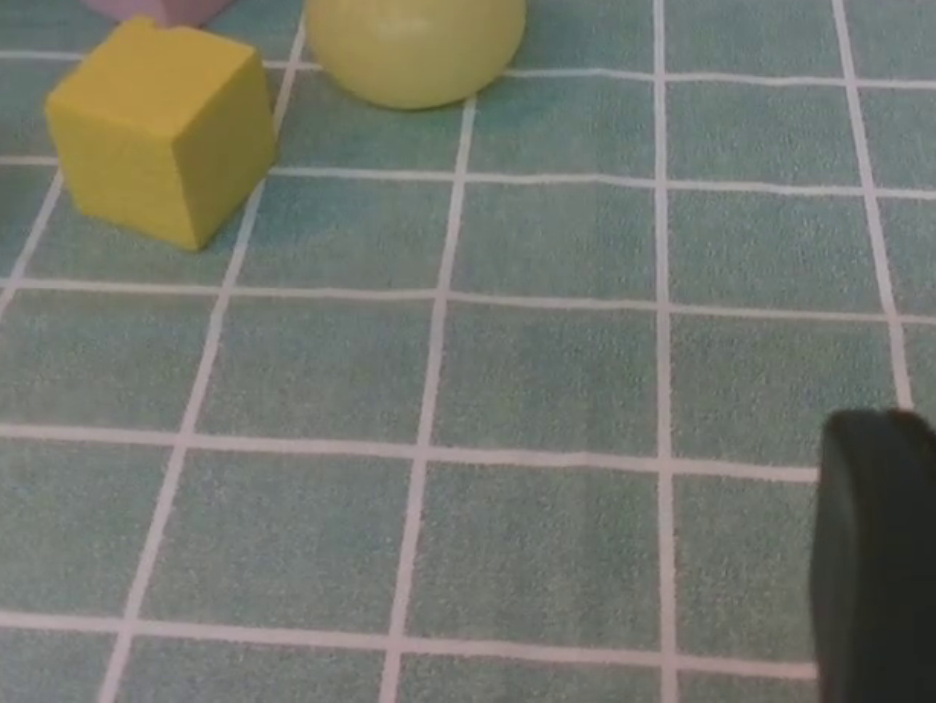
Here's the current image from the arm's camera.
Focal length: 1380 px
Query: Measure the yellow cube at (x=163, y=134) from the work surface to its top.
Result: Around 3.5cm
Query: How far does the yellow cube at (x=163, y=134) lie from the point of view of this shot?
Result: Around 29.2cm
